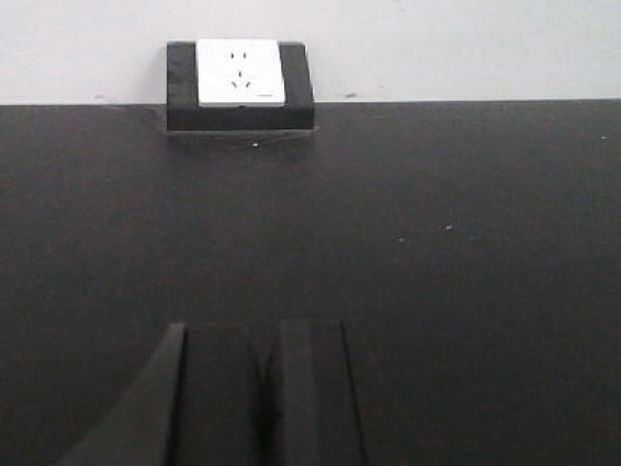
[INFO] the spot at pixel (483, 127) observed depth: 78.3 cm
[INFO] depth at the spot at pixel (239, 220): 55.9 cm
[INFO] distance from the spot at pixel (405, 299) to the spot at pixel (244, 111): 32.0 cm
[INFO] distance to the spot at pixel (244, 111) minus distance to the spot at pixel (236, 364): 61.5 cm
